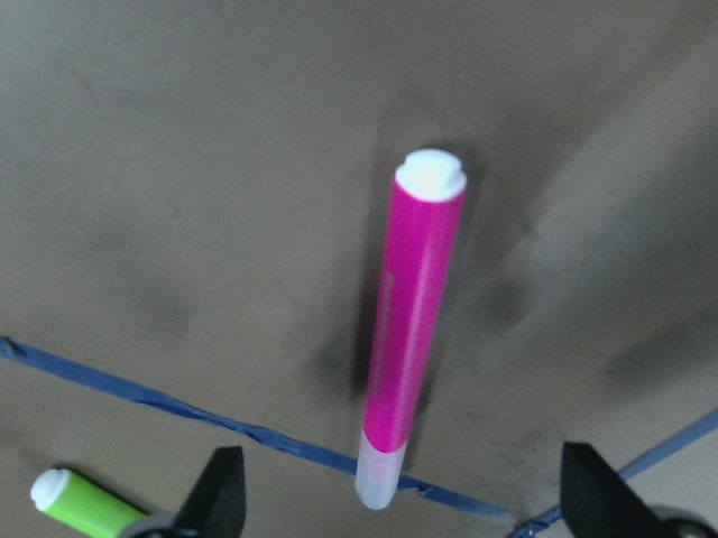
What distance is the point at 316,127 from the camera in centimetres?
11.2

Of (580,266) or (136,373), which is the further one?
(136,373)

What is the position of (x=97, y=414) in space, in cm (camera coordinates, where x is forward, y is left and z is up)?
(17.5, 9.1, -5.0)

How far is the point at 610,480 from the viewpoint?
122 mm

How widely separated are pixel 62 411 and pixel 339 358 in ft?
0.321

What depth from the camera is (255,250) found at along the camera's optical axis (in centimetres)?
13.3

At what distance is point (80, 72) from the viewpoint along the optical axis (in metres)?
0.105

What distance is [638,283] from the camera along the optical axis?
5.45 inches

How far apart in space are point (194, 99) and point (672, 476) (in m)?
0.212

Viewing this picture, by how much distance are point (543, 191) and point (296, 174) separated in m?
0.058

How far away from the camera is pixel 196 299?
5.62 inches

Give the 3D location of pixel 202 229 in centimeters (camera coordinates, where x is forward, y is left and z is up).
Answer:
(12.9, 4.0, 0.9)

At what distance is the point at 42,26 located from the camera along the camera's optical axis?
0.326 ft

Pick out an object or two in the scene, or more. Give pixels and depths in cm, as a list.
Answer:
- pen (415, 337): 13.5 cm

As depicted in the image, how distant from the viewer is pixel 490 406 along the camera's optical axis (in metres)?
0.172

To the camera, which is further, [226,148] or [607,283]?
[607,283]

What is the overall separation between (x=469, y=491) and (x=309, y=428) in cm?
7.3

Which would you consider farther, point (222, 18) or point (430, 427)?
point (430, 427)
